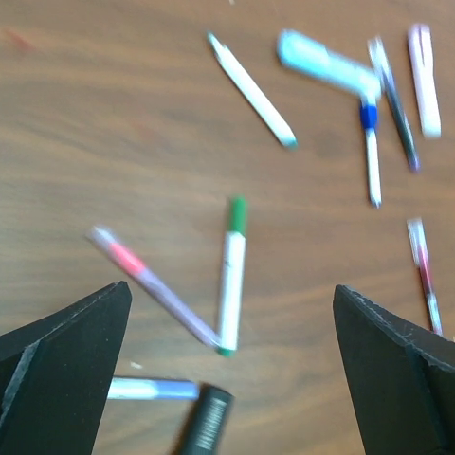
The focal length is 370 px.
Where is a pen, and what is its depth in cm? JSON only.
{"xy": [100, 234], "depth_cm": 24.7}
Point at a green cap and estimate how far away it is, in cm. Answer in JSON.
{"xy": [239, 203], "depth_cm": 29.5}
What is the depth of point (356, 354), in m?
0.12
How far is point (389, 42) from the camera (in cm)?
40.9
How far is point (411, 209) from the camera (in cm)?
40.0
